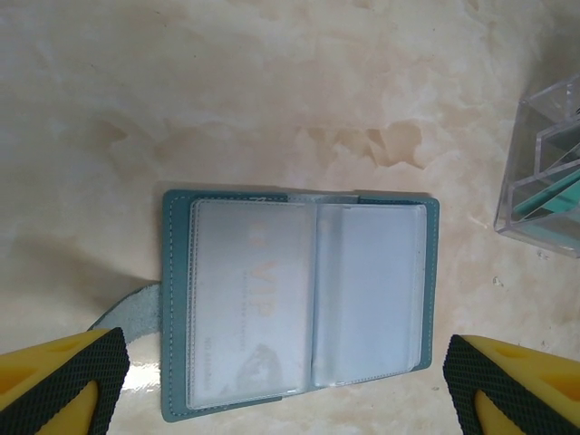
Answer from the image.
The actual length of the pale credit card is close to 9.3cm.
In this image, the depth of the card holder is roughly 17.5cm.
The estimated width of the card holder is 10.1cm.
